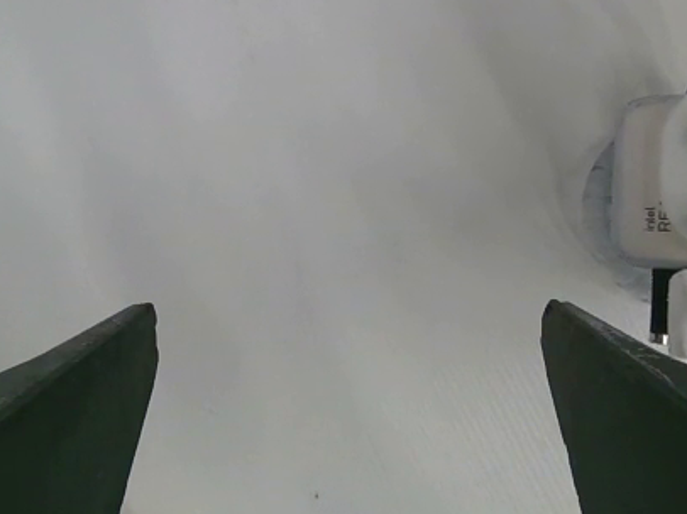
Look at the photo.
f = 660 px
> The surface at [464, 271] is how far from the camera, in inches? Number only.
15.5
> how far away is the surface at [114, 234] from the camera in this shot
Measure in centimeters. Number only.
41.2
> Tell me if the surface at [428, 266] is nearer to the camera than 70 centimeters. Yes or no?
Yes
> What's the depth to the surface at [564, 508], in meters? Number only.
0.386
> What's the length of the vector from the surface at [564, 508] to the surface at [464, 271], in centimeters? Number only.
15.0
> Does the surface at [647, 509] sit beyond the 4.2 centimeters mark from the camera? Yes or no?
Yes
